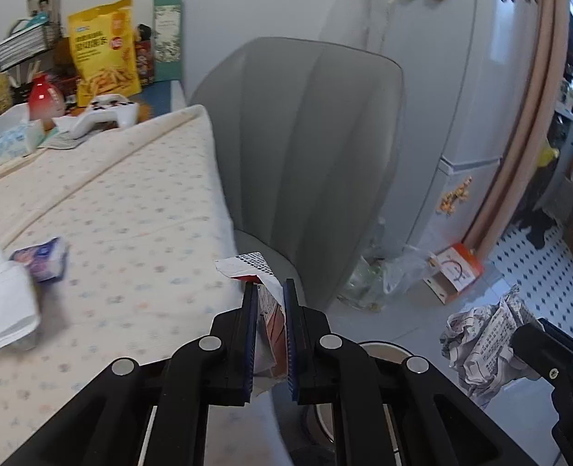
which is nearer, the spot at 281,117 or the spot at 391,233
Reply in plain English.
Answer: For the spot at 281,117 versus the spot at 391,233, closer to the camera is the spot at 281,117.
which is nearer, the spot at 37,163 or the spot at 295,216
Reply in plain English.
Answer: For the spot at 37,163 versus the spot at 295,216, closer to the camera is the spot at 37,163.
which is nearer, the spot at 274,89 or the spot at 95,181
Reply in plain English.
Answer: For the spot at 274,89 versus the spot at 95,181, closer to the camera is the spot at 95,181.
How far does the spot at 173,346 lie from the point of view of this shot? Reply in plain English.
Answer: In this image, the depth of the spot at 173,346 is roughly 7.1 inches.
